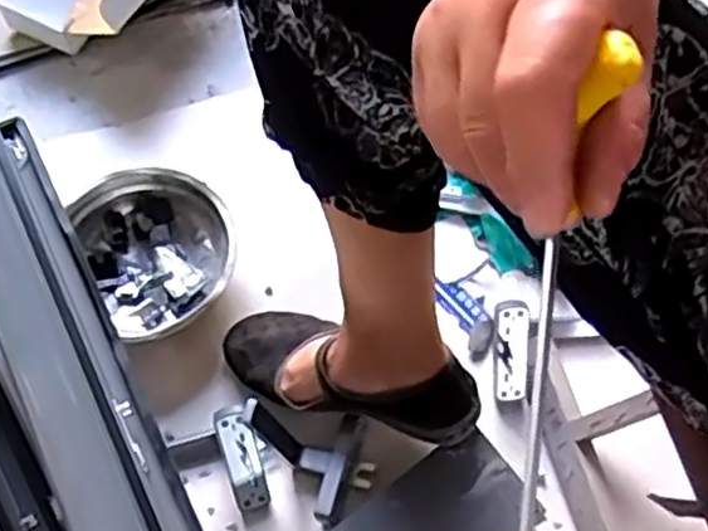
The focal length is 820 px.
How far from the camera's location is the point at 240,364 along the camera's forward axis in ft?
2.573

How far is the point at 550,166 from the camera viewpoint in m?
0.233

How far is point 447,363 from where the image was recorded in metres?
0.677

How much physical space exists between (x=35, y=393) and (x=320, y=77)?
27.7 centimetres

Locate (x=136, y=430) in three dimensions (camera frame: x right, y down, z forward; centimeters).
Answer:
(-15.0, 11.4, 56.6)

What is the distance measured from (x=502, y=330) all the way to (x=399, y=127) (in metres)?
0.306

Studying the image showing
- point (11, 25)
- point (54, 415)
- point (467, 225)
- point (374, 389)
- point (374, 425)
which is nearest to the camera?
point (54, 415)

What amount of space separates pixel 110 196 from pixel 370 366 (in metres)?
0.353

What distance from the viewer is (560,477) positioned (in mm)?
763

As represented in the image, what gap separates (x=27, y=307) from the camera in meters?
0.569

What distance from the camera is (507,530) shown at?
27.38 inches

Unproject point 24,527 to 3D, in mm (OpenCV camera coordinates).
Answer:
(-242, 193, 604)

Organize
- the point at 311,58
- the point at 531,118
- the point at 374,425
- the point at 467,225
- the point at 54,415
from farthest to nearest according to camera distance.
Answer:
the point at 467,225 > the point at 374,425 > the point at 54,415 > the point at 311,58 > the point at 531,118

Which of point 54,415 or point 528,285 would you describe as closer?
point 54,415

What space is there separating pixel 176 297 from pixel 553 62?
2.154ft

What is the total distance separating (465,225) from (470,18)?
0.635 m

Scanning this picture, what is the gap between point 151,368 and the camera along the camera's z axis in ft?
2.670

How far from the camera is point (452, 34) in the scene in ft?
0.849

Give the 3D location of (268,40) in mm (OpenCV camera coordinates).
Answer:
(-51, -133, 488)

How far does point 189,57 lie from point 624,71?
2.679 feet

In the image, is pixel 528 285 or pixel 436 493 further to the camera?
pixel 528 285

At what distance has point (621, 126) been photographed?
24.6 centimetres

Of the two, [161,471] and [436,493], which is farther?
[436,493]
